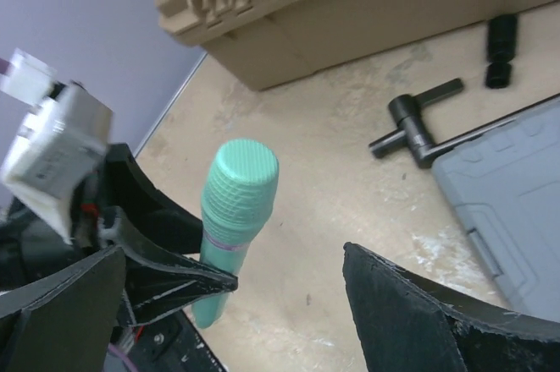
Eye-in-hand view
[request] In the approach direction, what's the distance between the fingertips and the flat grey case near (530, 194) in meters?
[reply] Estimated 0.128 m.
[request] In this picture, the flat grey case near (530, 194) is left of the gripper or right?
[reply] Right for the flat grey case near (530, 194).
